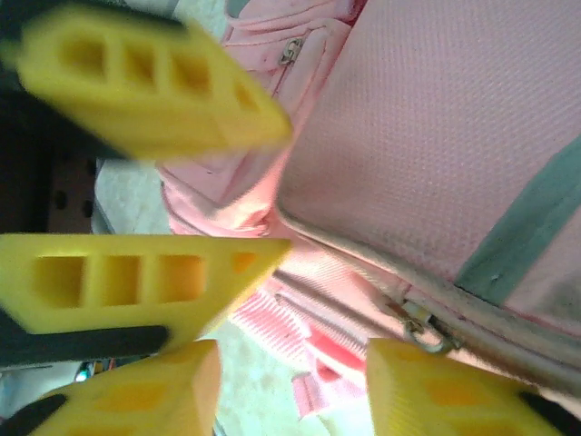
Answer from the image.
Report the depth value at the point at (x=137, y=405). 2.4 inches
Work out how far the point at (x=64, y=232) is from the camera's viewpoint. 4.5 inches
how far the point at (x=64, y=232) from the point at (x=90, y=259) 2.0 inches
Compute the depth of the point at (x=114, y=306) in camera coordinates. 2.9 inches
